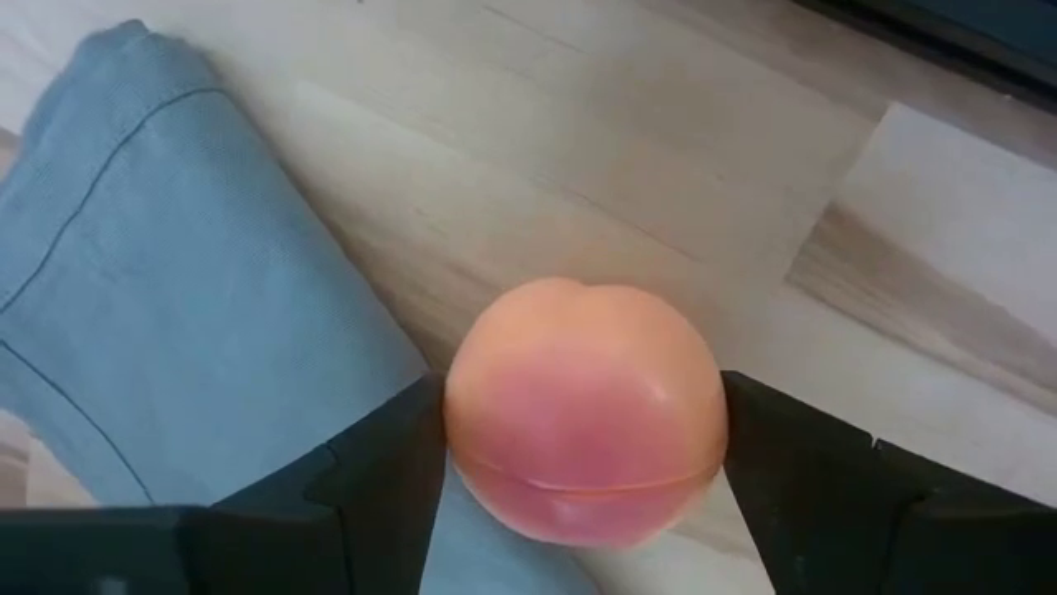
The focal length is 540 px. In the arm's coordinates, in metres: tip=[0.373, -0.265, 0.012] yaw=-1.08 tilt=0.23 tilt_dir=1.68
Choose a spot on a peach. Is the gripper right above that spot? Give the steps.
Peach: pixel (587, 415)
Going straight down, the gripper lands at: (582, 390)
Gap right in the image ≈ 0.002 m
Gap up in the image ≈ 0.007 m (as if seen from straight overhead; perspective puts the point's pixel below the landing spot)
Image right, in the arm's axes = (cos(yaw), sin(yaw)) = (cos(-1.08), sin(-1.08)) = (0.471, -0.882)
Image up, in the arm's axes = (-sin(yaw), cos(yaw)) = (0.882, 0.471)
Move = gap right × image right + gap up × image up = 0.002 × (0.471, -0.882) + 0.007 × (0.882, 0.471) = (0.007, 0.002) m
Target = tip + move = (0.373, -0.265) + (0.007, 0.002) = (0.380, -0.263) m
Distance to move = √(0.007² + 0.002²) = 0.007 m
Lined up (within 0.02 m)? 0.007 < 0.02, so yes
